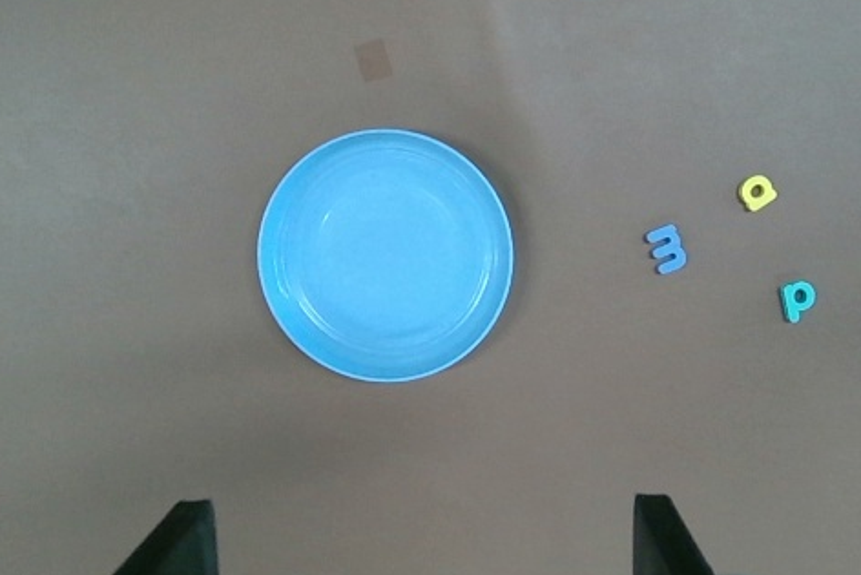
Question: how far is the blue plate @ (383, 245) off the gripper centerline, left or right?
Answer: left 2.4 inches

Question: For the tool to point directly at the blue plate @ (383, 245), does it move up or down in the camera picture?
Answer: up

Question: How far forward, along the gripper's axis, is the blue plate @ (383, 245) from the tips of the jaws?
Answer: 16.0 inches

